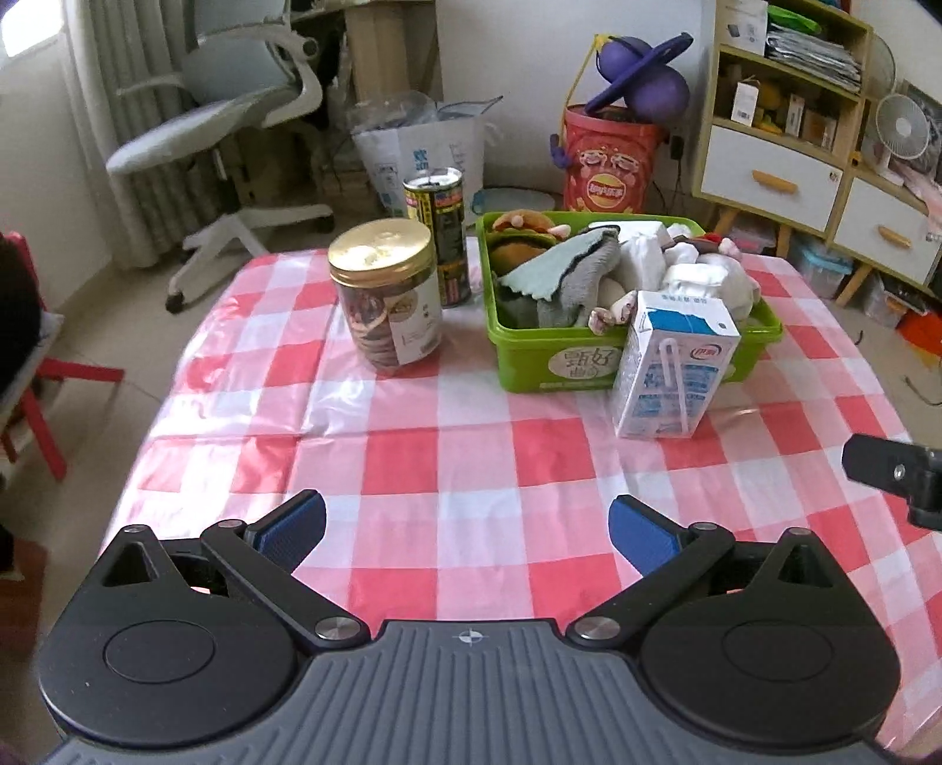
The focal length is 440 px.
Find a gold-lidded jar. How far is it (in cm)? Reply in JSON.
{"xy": [386, 295], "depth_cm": 31.3}
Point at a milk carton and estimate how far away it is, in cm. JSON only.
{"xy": [672, 371], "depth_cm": 26.1}
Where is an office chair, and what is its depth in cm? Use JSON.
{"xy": [236, 118], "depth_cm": 75.0}
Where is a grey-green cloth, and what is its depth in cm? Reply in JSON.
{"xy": [566, 271], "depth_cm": 29.8}
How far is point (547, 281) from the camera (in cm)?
30.7
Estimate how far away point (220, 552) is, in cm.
7.7
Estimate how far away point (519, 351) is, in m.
0.315
